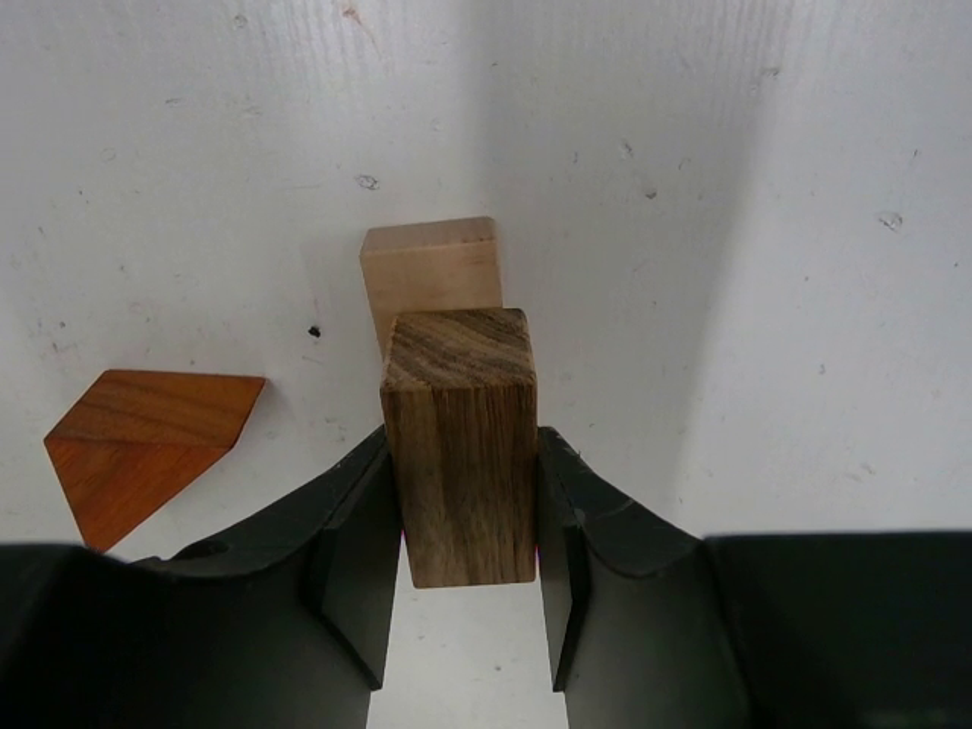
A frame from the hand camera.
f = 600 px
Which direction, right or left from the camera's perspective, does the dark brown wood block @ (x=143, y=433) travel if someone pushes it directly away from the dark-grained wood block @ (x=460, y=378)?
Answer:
left
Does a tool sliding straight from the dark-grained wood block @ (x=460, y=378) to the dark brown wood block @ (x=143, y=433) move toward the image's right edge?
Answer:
no
